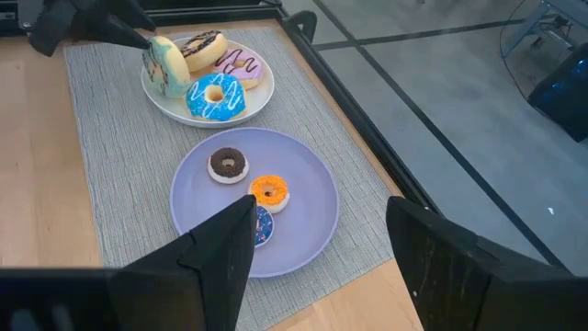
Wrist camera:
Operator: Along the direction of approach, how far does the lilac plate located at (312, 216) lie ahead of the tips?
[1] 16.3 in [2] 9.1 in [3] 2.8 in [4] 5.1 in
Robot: [2] 9.1 in
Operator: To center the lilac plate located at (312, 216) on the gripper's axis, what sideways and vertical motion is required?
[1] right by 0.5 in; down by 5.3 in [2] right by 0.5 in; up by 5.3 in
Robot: [1] right by 0.5 in; down by 5.3 in
